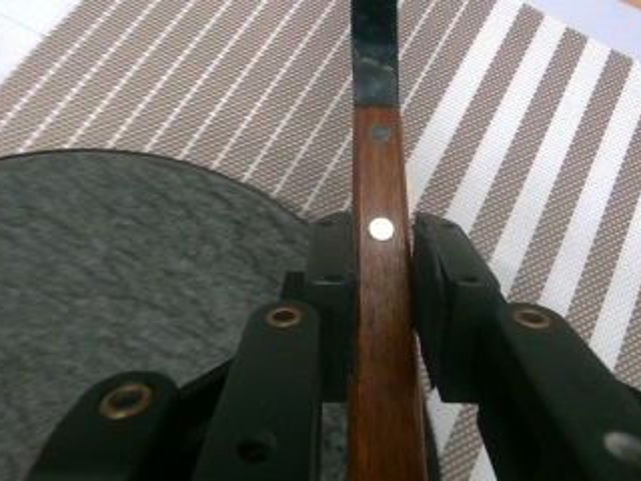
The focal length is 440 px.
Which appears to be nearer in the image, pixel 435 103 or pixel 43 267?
pixel 43 267

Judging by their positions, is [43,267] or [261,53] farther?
[261,53]

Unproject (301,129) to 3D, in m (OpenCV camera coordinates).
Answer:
(-0.007, -0.044, 0.173)

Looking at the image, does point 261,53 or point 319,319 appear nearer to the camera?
point 319,319

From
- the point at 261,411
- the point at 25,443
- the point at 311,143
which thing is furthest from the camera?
the point at 311,143

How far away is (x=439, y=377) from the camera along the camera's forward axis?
7.9 cm

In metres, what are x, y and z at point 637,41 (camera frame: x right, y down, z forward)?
(0.148, -0.093, 0.193)

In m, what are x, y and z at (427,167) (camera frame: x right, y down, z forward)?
(0.043, -0.029, 0.171)

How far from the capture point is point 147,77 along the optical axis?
17.8 centimetres

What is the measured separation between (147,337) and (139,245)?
29 millimetres

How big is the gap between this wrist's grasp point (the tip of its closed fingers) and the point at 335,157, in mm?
72

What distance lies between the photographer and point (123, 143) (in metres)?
0.169

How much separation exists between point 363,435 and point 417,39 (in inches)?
6.59

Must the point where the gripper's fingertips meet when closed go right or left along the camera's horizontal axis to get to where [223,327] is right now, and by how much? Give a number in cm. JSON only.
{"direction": "left", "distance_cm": 4.6}

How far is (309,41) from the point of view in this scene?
0.609 ft

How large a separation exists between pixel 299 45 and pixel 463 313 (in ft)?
0.493

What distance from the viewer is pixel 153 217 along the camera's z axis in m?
0.143

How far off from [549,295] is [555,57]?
0.356ft

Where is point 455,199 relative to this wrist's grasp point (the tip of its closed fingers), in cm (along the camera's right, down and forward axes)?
(3.7, -2.3, 5.6)

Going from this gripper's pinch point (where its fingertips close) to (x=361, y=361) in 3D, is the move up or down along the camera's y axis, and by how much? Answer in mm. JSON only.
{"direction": "down", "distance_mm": 18}

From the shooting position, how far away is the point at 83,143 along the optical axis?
0.553 ft

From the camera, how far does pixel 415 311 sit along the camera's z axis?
90mm

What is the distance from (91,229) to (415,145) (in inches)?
4.75

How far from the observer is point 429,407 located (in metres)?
0.146

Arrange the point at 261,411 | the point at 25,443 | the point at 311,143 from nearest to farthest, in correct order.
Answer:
the point at 261,411, the point at 25,443, the point at 311,143

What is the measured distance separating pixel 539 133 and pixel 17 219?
0.638 feet

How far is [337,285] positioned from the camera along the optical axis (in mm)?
77
